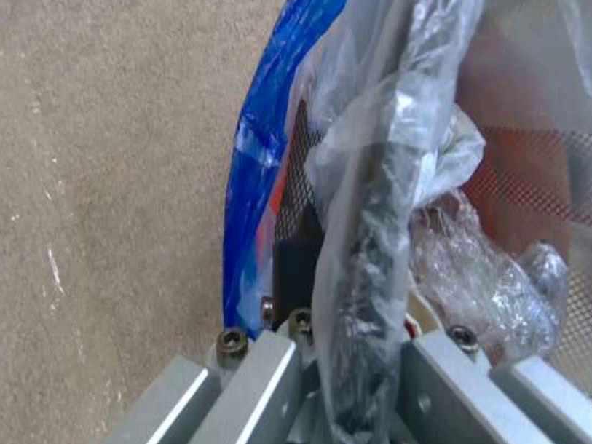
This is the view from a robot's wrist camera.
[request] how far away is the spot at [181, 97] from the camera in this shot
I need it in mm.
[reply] 355
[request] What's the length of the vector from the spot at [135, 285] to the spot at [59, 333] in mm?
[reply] 67
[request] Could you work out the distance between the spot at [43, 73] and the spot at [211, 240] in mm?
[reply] 183
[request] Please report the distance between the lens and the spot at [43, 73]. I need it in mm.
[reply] 300
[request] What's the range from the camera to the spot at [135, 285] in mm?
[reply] 327
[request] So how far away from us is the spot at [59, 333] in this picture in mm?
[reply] 294
